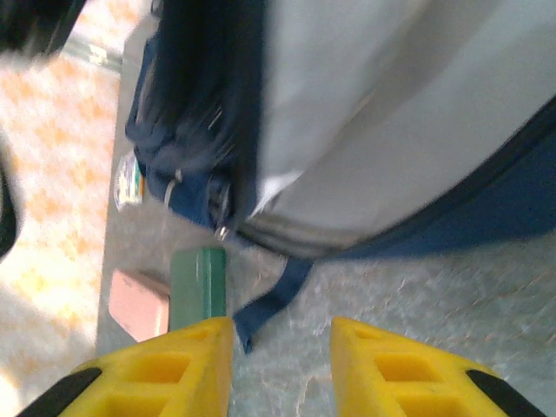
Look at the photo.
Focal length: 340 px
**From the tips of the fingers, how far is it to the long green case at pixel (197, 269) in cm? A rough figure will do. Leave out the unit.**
26

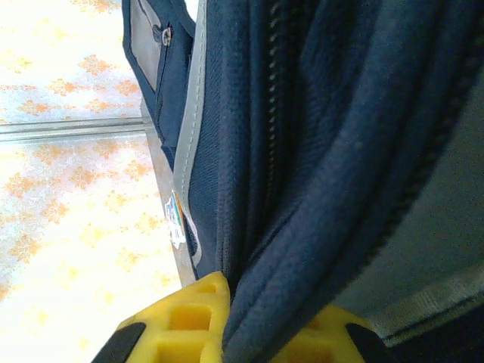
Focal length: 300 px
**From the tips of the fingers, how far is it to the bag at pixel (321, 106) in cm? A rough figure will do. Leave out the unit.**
6

